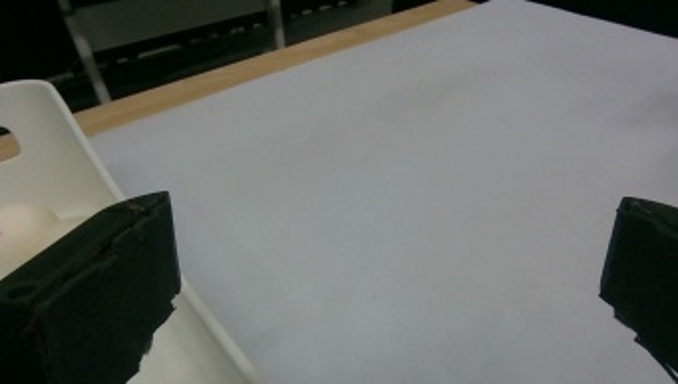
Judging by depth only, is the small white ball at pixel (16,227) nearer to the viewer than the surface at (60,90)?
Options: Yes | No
Yes
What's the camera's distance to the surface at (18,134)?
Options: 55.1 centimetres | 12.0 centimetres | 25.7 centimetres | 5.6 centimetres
25.7 centimetres
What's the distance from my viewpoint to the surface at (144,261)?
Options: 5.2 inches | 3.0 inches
3.0 inches
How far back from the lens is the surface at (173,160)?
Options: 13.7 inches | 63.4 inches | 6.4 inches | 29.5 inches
13.7 inches
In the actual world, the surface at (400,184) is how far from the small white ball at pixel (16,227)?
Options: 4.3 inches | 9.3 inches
9.3 inches
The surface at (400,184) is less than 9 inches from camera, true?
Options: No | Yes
No
